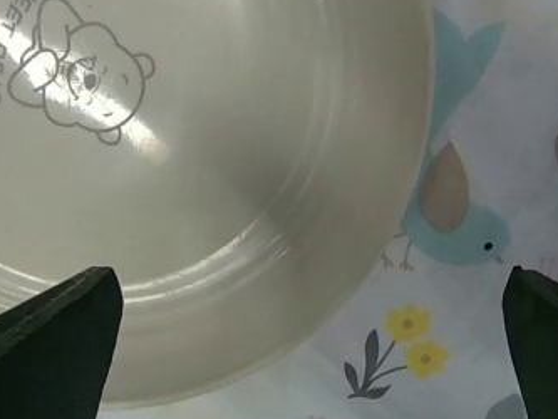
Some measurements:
Input: What depth does the camera see the point at (20, 232) at?
Options: 11 centimeters | 3 centimeters | 6 centimeters | 21 centimeters
Output: 21 centimeters
Input: Which of the two, the point at (87, 362) or the point at (545, 185), is further from the camera?
Options: the point at (87, 362) | the point at (545, 185)
Output: the point at (545, 185)
Input: Is the point at (429, 166) at less than 10 centimeters from the camera?
Options: Yes | No
Output: No
